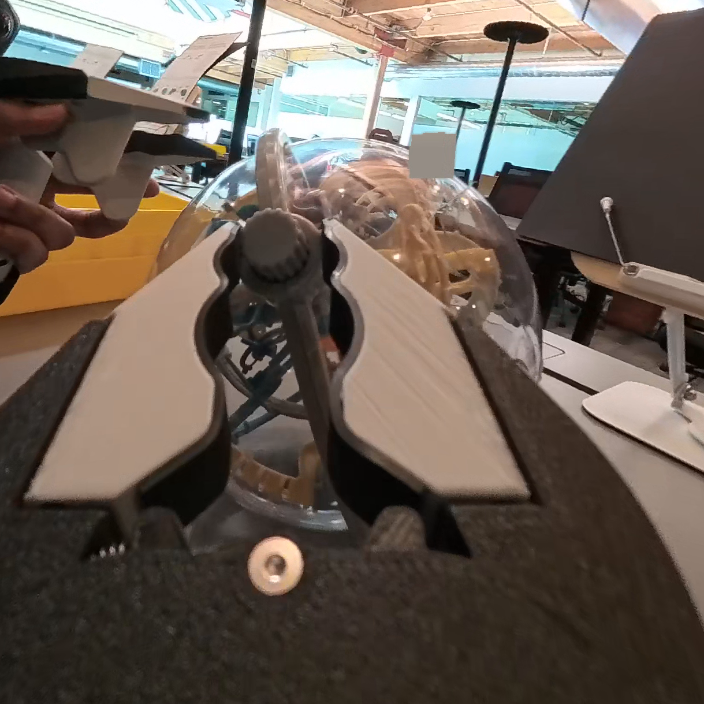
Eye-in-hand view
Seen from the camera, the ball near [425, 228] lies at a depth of 189 millimeters.
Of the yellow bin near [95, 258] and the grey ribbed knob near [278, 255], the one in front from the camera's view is the grey ribbed knob.
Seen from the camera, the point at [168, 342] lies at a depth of 86 millimeters.
